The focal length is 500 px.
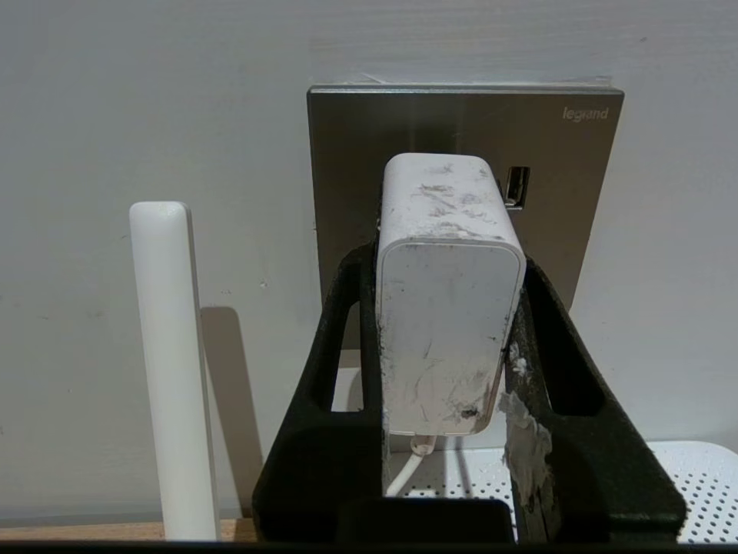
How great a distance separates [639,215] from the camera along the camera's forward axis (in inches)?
7.19

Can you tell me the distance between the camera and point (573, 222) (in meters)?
0.17

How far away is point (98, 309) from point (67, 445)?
7.9 cm

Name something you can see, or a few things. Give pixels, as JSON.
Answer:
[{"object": "wall socket", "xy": [393, 146]}, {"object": "adapter", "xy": [449, 292]}]

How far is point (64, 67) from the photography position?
150 millimetres

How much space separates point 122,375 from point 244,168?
10.2 centimetres

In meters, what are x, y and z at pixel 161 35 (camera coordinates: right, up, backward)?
(-0.060, 0.069, -0.147)

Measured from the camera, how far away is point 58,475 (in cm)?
23.4

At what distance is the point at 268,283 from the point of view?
184 mm

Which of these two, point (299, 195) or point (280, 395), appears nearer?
point (299, 195)

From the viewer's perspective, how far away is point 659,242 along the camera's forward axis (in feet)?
0.62

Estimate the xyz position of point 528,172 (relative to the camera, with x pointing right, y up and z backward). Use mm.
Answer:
(50, 33, -156)

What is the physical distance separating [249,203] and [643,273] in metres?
0.15

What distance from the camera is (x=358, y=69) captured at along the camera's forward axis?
0.15 meters

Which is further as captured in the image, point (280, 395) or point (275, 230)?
point (280, 395)

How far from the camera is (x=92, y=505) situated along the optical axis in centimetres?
24.3

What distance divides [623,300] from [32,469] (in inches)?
10.62
